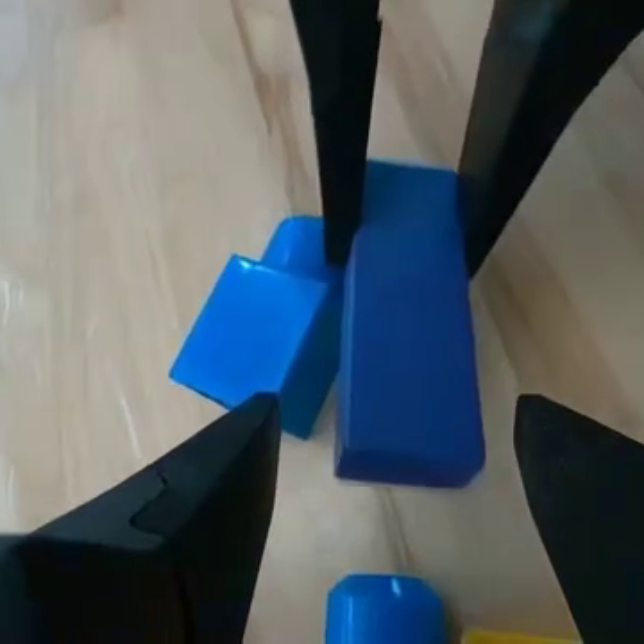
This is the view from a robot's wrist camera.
Which of the bar located at 405,358 and the smaller blue brick located at 251,340 sits nearer to my fingertips?
Options: the bar | the smaller blue brick
the bar
